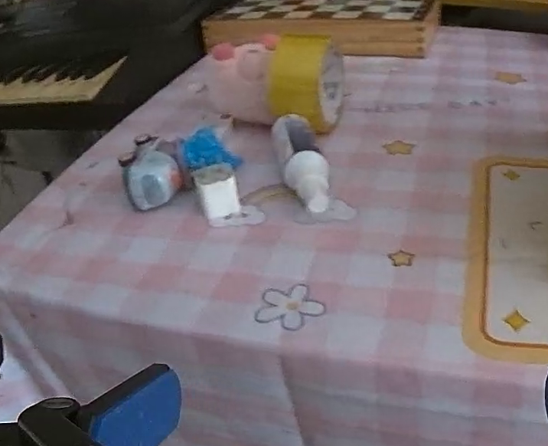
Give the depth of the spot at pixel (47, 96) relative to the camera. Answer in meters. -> 0.676
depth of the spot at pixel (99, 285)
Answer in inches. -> 14.6
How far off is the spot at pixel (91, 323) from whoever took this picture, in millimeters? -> 359
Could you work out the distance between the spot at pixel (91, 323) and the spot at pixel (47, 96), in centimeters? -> 42.3
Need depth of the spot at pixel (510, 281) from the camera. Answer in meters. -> 0.319
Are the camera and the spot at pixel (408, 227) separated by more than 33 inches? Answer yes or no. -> no
